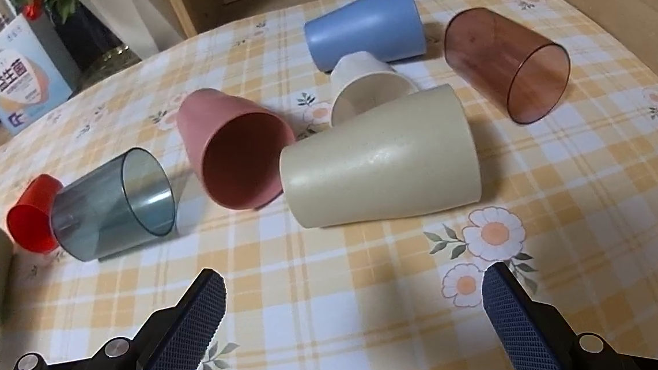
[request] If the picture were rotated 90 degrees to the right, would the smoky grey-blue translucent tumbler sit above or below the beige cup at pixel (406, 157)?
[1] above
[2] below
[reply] 1
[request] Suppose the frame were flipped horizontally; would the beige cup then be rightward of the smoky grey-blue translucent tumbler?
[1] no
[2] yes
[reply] 1
